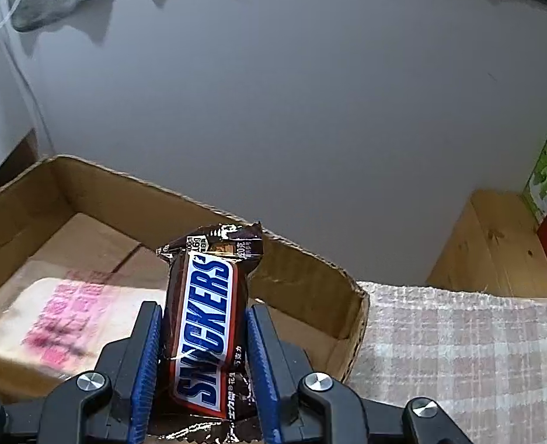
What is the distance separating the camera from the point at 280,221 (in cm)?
80.0

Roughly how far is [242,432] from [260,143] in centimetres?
59.9

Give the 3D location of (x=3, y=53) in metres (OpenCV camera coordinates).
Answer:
(-0.516, -0.347, 0.508)

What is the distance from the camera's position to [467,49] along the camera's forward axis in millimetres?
488

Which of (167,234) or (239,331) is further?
(167,234)

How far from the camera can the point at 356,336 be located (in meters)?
0.154

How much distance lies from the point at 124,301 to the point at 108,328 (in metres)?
0.018

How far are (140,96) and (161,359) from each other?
1.985ft

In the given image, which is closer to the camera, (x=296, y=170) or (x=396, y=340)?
(x=396, y=340)

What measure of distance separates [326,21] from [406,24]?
0.420 feet

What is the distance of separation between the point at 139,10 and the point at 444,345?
59.6cm

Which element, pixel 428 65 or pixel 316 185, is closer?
pixel 428 65

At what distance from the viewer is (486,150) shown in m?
0.624

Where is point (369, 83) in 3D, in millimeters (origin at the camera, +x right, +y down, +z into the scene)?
(168, -227, 557)

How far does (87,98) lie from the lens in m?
0.600

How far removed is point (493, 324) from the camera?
0.222 meters

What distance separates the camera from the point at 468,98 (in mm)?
551

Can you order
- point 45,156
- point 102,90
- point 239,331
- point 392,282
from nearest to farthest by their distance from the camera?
point 239,331 < point 102,90 < point 45,156 < point 392,282

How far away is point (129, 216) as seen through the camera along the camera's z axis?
0.247 metres

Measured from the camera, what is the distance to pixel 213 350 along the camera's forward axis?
0.103 meters

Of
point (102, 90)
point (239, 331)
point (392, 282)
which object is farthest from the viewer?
point (392, 282)

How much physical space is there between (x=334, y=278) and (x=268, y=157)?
0.520 m

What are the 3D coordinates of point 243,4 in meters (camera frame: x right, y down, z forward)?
(-0.031, -0.329, 0.476)
